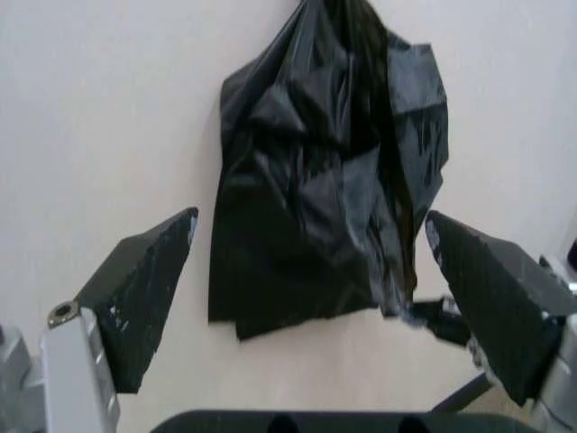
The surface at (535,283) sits 0.08 metres from the camera.
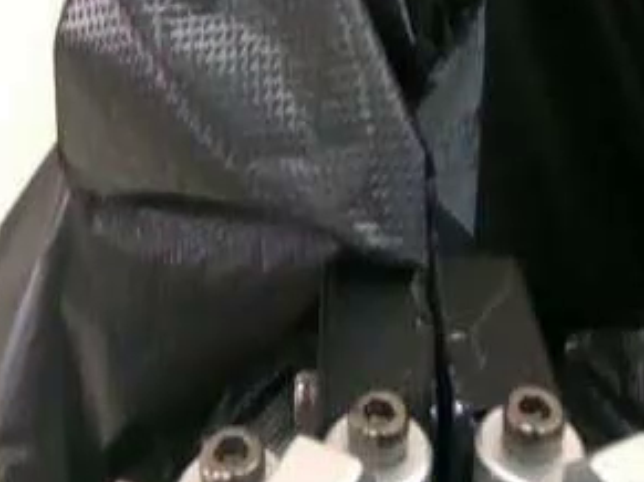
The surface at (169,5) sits 0.11 metres from the camera.
